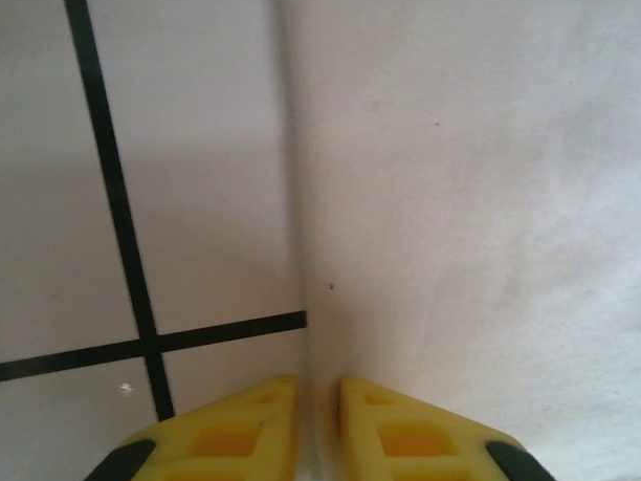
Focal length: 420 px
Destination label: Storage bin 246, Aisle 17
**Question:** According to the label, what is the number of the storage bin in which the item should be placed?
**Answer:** Bin 246

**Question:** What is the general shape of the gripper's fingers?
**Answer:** Tapered and wedge-like

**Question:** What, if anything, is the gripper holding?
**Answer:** The gripper does not appear to be holding anything.

**Question:** Depth reading at the spot located at (x=472, y=202), in cm? Leave out the unit.
**Answer:** 9.0

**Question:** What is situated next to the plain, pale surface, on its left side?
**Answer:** A white surface with dark lines

**Question:** Point (x=334, y=221) is how far from the camera, in cm? Leave out the unit.
**Answer:** 8.6

